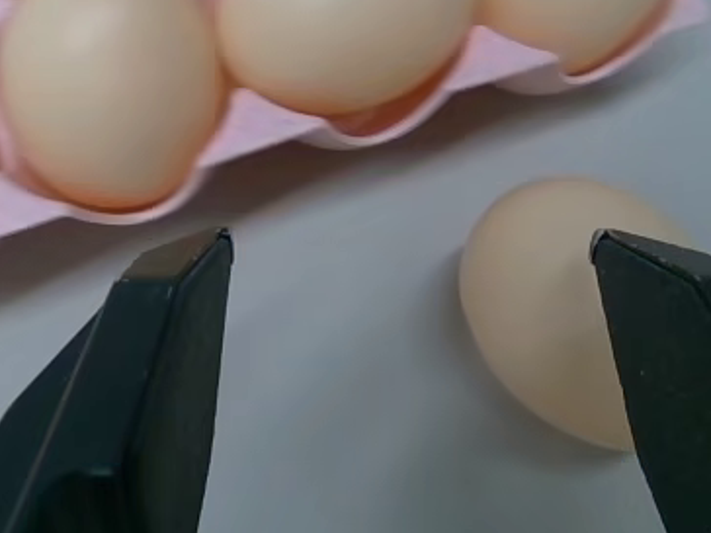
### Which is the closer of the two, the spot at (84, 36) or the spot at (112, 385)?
The spot at (112, 385).

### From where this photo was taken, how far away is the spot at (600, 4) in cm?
13.5 cm.

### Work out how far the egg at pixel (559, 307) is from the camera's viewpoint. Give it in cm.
11.0 cm.

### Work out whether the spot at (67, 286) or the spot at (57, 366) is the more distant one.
The spot at (67, 286).

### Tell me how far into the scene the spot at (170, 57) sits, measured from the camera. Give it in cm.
12.3 cm.

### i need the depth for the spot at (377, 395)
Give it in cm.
13.5 cm.

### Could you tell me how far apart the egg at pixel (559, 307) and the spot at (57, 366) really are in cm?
6.9 cm.

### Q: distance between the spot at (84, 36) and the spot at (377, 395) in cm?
7.7 cm.

